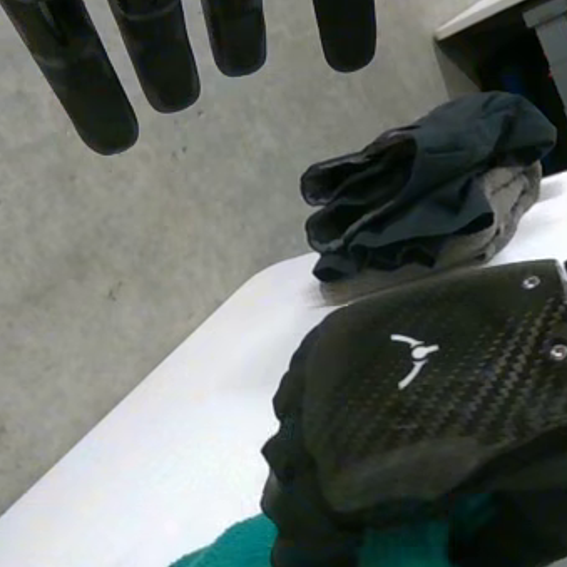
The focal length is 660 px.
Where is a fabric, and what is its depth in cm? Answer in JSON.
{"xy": [450, 178], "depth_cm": 57.4}
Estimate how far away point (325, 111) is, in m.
1.246
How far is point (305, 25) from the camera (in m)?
1.256
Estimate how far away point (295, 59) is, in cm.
120.4
